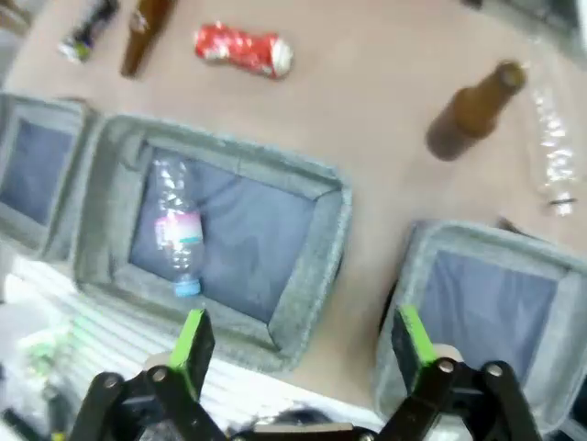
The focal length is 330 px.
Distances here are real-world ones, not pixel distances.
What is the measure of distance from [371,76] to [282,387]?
50.8 cm

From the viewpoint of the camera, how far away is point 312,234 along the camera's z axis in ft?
1.247

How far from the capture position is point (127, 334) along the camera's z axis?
22.45 inches

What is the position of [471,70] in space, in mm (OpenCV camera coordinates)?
(247, -218, 382)

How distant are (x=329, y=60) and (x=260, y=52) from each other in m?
0.096

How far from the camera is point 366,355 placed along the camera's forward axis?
0.385m

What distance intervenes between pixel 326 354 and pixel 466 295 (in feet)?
0.618

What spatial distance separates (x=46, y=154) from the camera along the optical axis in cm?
44.8

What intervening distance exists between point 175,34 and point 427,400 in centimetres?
54.3

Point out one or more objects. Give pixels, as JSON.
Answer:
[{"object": "clear bottle", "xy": [552, 148]}, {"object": "Can basket", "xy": [477, 241]}]

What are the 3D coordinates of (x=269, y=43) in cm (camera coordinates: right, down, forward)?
(-3.0, -22.3, 36.3)

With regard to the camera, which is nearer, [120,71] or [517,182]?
[517,182]

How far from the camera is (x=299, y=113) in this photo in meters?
0.406

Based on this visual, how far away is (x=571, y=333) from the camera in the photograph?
32.3cm

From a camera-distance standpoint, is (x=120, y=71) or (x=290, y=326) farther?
(x=120, y=71)

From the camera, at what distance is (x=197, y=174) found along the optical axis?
0.407 metres

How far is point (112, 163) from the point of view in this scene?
1.204ft
